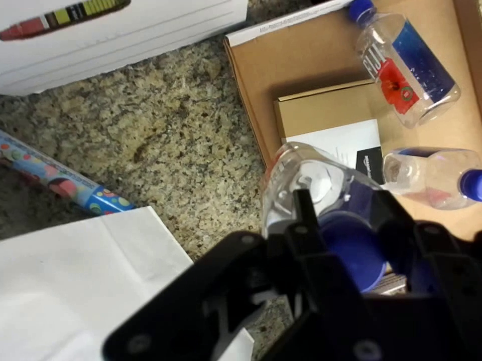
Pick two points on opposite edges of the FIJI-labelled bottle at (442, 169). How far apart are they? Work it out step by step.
Physical size ~ 6.4 cm
Endpoints: (440, 208), (444, 148)
Size in the image = sqrt((444 - 440)**2 + (208 - 148)**2) = 60 px
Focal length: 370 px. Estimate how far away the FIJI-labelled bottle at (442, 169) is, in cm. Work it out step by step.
Depth = focal length * physical size / size in the image = 370 * 6.4 / 60 = 39.5 cm
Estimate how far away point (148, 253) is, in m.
0.396
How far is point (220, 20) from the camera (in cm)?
42.8
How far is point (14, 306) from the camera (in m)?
0.201
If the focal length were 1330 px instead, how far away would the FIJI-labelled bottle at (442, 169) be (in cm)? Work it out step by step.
Depth = focal length * physical size / size in the image = 1330 * 6.4 / 60 = 141.9 cm
